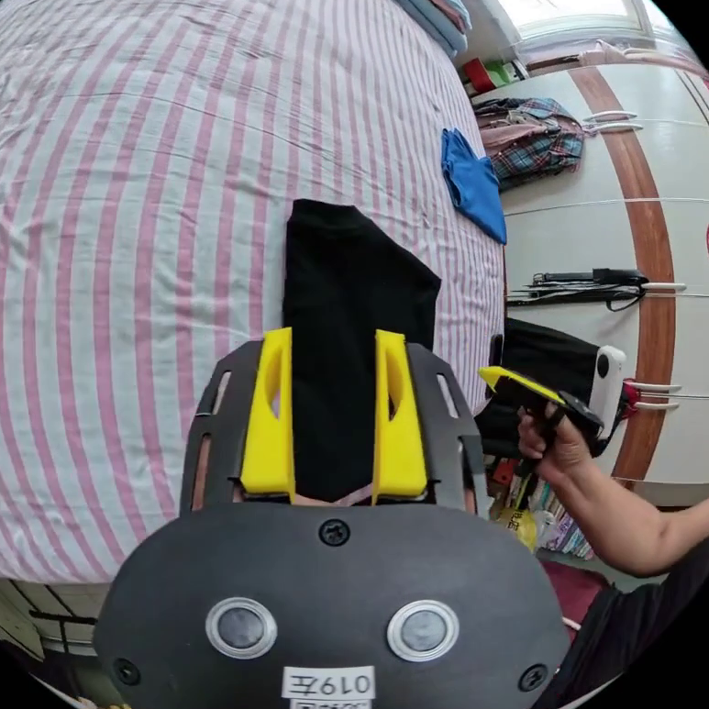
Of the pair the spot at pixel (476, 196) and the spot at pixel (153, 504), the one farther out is the spot at pixel (476, 196).
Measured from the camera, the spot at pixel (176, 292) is 18.1 cm away.
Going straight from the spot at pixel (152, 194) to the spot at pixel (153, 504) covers 28.2 cm.
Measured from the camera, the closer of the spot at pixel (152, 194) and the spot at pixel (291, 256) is the spot at pixel (152, 194).
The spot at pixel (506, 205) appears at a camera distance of 121.2 cm.
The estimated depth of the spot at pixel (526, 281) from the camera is 122.3 cm.
